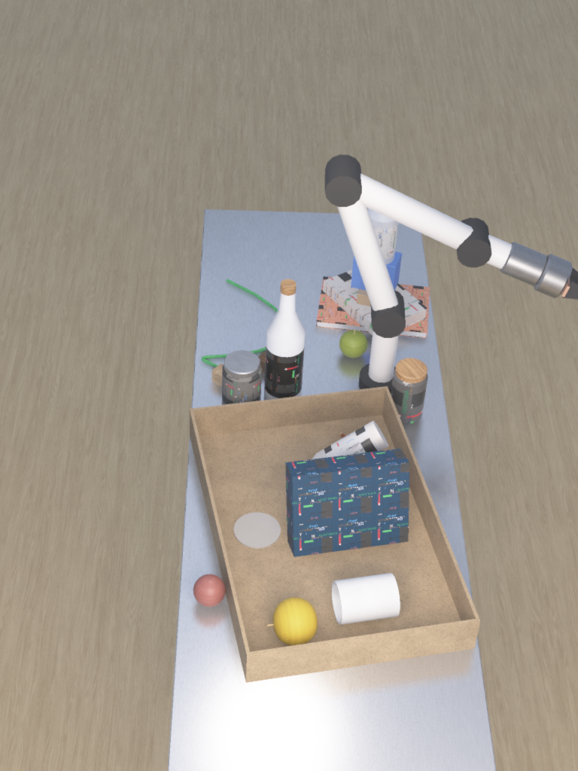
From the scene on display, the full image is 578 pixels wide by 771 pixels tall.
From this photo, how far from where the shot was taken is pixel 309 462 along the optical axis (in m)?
2.435

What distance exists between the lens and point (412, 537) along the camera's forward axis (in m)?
2.527

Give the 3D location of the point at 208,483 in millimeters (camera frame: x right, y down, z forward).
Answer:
(-149, 179, 2509)

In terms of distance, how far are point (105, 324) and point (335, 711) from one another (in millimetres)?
2421

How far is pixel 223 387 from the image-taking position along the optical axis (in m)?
2.719

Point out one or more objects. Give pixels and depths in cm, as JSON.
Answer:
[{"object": "bottle", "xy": [284, 348], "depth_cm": 265.3}, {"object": "mug", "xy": [365, 598], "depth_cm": 230.8}]

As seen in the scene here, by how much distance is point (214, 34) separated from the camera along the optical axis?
19.542 feet

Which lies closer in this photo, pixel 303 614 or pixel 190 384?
pixel 303 614

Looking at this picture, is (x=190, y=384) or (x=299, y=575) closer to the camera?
(x=299, y=575)

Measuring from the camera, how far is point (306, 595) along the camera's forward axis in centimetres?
241.4

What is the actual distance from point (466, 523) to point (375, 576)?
1554 millimetres

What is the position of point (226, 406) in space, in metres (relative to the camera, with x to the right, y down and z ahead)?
(-0.121, 0.042, 2.666)

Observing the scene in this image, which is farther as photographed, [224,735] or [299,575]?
[299,575]

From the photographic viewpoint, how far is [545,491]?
396.2 centimetres

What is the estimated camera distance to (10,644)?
136.77 inches

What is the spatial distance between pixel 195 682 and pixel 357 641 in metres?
0.279

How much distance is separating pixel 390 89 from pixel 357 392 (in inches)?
126.52

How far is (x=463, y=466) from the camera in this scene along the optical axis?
4024 millimetres
